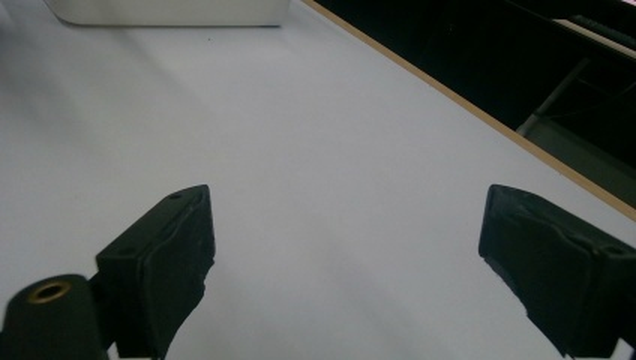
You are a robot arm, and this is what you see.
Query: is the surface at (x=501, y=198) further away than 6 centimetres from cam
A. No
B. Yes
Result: B
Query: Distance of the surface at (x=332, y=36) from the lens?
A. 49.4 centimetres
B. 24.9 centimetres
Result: A
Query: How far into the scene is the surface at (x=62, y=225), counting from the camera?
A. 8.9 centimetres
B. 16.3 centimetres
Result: B
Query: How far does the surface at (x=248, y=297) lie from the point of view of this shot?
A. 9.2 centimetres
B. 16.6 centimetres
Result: B
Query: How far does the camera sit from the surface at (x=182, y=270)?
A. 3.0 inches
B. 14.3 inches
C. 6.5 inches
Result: A
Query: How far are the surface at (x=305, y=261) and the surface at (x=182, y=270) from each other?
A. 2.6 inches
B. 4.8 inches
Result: B
